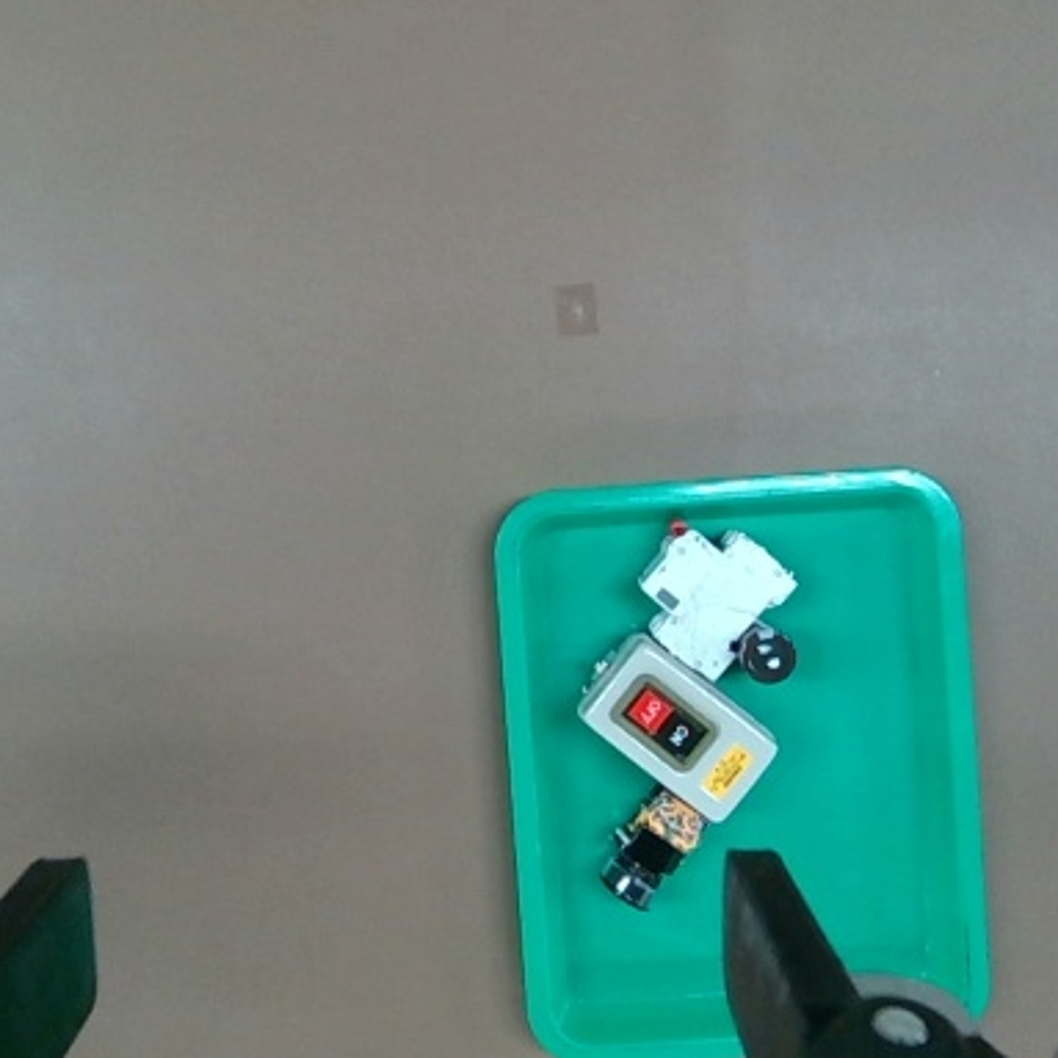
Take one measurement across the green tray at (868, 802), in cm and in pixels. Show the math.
True size ≈ 26.4 cm
Opposite edges: (512, 784), (973, 754)
Apparent size = √((973 - 512)² + (784 - 754)²) = 462 px
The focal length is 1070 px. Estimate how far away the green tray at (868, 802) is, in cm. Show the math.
Depth = focal length × true size / apparent size = 1070 × 26.4 / 462 = 61.1 cm
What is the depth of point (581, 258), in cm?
62.9
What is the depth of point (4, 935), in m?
0.127
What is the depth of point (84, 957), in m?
0.147
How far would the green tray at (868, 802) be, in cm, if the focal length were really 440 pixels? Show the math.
Depth = focal length × true size / apparent size = 440 × 26.4 / 462 = 25.1 cm
